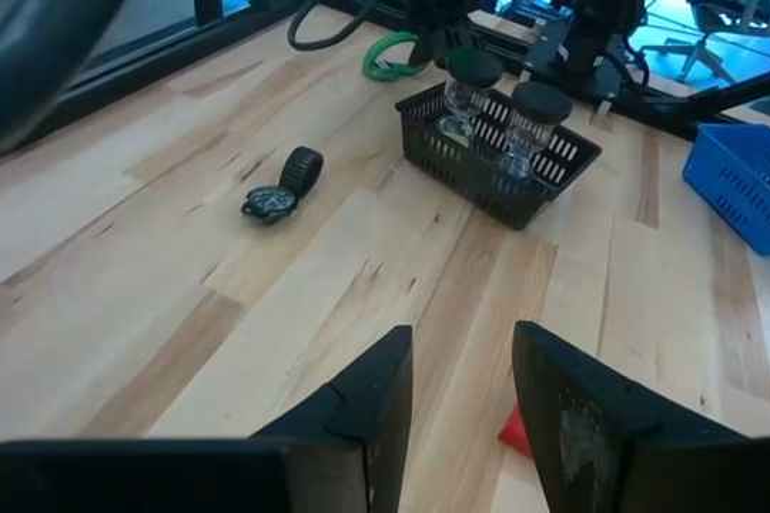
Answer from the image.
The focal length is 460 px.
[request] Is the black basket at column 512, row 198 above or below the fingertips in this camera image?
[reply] above
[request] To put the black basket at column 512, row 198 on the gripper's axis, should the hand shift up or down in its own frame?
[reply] down
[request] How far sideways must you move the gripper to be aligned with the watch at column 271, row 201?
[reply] left 0.122 metres
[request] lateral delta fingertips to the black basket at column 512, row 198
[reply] right 0.059 metres
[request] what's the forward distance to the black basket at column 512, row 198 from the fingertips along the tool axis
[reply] ~0.269 metres
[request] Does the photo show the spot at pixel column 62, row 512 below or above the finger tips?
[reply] below
